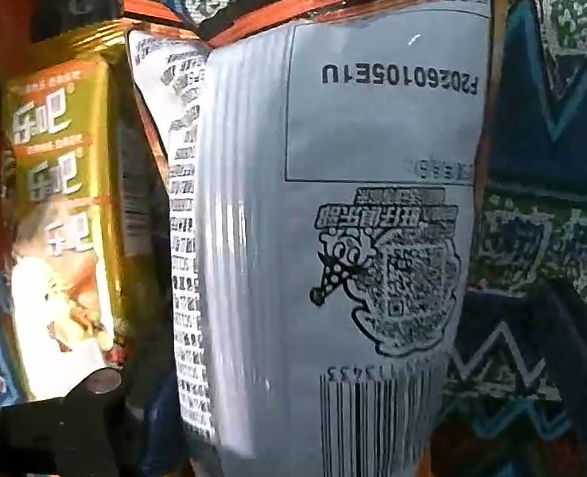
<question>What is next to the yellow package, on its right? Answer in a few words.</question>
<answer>A pale silvery bag</answer>
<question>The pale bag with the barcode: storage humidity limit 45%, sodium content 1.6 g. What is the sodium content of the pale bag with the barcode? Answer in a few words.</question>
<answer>1.6 g</answer>
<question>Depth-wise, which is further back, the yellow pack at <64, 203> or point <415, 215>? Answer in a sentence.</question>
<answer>Of the yellow pack at <64, 203> and point <415, 215>, the more remote from the camera is the yellow pack at <64, 203>.</answer>
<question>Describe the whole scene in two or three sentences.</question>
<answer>Two snack-like packages lie on a patterned surface with zigzag designs in blue, teal and white. The larger one shows a pale silvery back with upside-down printing, a barcode and a cartoon character around a square code, and a shiny yellow package is to its left. A dark gripper part is visible at the lower left.</answer>
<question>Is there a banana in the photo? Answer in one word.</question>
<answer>No</answer>
